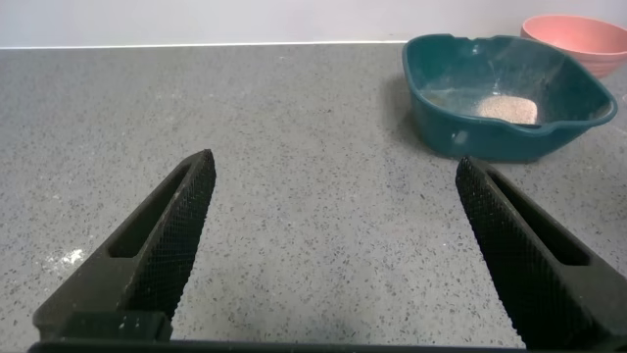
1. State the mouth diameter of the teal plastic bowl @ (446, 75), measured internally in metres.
0.207
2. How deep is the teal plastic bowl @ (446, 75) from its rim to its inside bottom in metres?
0.073
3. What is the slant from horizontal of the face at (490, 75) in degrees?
66
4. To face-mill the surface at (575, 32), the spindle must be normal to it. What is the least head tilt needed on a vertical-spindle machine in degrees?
60
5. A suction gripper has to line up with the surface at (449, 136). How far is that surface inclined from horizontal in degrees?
71
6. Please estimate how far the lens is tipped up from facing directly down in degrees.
44
